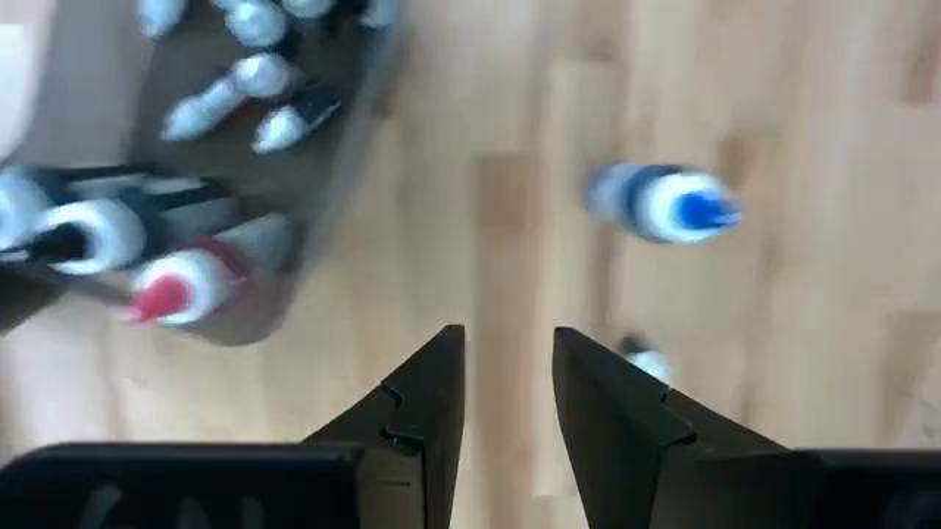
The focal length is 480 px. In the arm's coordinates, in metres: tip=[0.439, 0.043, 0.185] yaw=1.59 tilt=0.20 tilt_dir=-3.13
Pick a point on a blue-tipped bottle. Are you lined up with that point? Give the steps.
Blue-tipped bottle: pixel (665, 200)
Spot straight below the gripper: (492, 258)
Gap right in the picture ≈ 0.065 m
Gap up in the picture ≈ 0.035 m
Picture right, in the arm's axes = (cos(yaw), sin(yaw)) = (cos(1.59), sin(1.59)) = (-0.019, 1.000)
Picture up, in the arm's axes = (-sin(yaw), cos(yaw)) = (-1.000, -0.019)
Move = gap right × picture right + gap up × picture up = 0.065 × (-0.019, 1.000) + 0.035 × (-1.000, -0.019) = (-0.036, 0.064) m
Target = tip + move = (0.439, 0.043) + (-0.036, 0.064) = (0.403, 0.107) m
Distance to move = √((-0.036)² + 0.064²) = 0.073 m
Lined up (within 0.02 m)? 0.073 ≥ 0.02, so no
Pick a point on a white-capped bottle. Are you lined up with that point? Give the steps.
White-capped bottle: pixel (200, 276)
Spot straight below the gripper: (492, 258)
Gap right in the picture ≈ -0.113 m
Gap up in the picture ≈ 0.007 m, ignoring height (the point only appears below the landing spot because of the viewpoint)
Picture right, in the arm's axes = (cos(yaw), sin(yaw)) = (cos(1.59), sin(1.59)) = (-0.019, 1.000)
Picture up, in the arm's axes = (-sin(yaw), cos(yaw)) = (-1.000, -0.019)
Move = gap right × picture right + gap up × picture up = -0.113 × (-0.019, 1.000) + 0.007 × (-1.000, -0.019) = (-0.005, -0.113) m
Target = tip + move = (0.439, 0.043) + (-0.005, -0.113) = (0.434, -0.070) m
Distance to move = √((-0.005)² + (-0.113)²) = 0.113 m
Lined up (within 0.02 m)? 0.113 ≥ 0.02, so no
